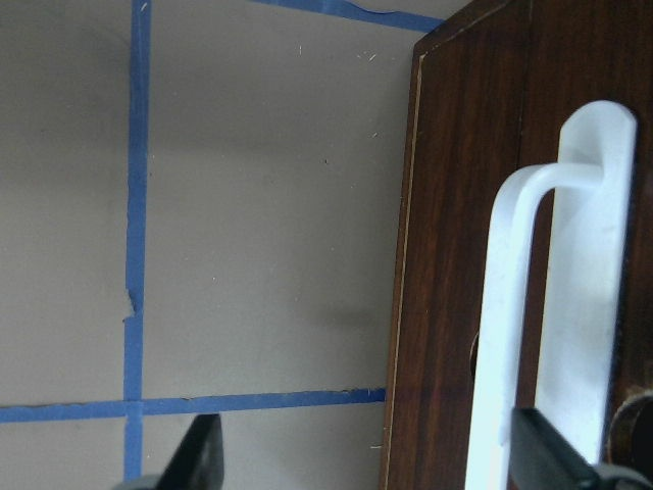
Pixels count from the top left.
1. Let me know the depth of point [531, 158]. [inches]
about 7.4 inches
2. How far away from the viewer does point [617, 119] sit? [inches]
about 5.6 inches
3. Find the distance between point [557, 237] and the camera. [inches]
about 6.4 inches
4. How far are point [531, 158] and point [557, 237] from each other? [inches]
about 1.6 inches
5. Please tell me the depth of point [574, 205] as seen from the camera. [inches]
about 6.1 inches
